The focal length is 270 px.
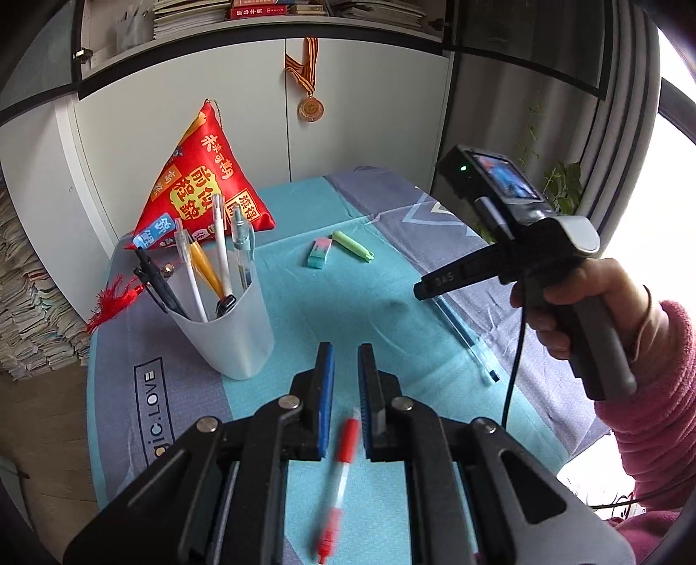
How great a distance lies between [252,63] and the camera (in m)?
0.411

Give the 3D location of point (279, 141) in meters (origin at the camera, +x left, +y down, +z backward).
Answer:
(0.175, -0.356, -0.587)

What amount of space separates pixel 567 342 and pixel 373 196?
1.248 feet

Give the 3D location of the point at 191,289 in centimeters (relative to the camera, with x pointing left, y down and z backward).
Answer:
(12.4, 0.5, -18.3)

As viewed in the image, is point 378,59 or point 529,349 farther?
point 378,59

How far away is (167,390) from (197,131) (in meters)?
0.306

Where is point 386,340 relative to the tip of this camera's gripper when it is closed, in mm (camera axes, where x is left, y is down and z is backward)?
(-37, 20, -125)

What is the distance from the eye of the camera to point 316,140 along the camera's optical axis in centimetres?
62.9

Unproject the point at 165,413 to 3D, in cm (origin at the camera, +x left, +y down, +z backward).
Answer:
(16.8, 11.9, -18.0)

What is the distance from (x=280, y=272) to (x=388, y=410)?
259 mm

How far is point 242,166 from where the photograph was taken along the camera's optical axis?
1.918 ft

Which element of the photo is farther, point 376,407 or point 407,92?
point 407,92

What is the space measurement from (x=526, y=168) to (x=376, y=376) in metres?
0.765

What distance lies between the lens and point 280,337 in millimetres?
252

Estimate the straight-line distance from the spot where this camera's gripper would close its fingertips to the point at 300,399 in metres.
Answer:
0.053

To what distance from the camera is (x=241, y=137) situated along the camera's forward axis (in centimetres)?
53.0

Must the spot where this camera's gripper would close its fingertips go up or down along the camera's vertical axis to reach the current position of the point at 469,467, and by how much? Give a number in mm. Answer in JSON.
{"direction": "down", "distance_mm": 18}

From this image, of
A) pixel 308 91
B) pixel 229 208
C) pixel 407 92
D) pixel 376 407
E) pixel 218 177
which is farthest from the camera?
pixel 407 92

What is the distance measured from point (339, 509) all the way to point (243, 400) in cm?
12.2

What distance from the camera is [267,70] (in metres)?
0.440

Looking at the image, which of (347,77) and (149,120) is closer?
(149,120)

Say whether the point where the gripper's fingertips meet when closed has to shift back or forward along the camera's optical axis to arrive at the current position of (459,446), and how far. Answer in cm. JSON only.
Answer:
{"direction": "back", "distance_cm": 6.8}

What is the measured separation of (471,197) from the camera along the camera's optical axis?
0.526 ft

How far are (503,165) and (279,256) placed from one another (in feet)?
0.884

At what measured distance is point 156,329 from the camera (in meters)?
0.240

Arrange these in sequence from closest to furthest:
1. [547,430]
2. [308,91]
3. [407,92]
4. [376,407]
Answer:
[376,407], [547,430], [308,91], [407,92]

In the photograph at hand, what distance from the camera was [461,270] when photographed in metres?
0.166
